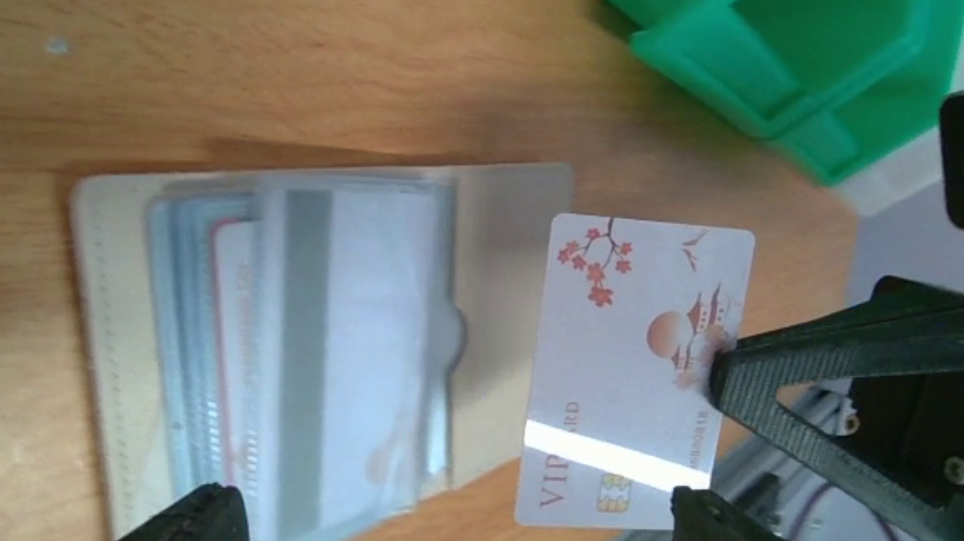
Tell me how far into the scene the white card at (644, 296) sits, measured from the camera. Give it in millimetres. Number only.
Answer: 166
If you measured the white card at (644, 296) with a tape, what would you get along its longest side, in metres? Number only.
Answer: 0.084
